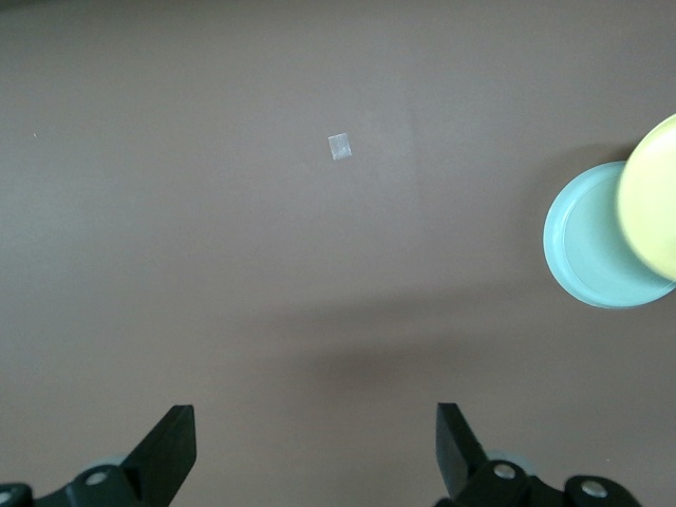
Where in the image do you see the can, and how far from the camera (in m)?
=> I don't see a can.
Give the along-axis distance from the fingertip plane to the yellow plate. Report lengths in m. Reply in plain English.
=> That'd be 0.237 m.
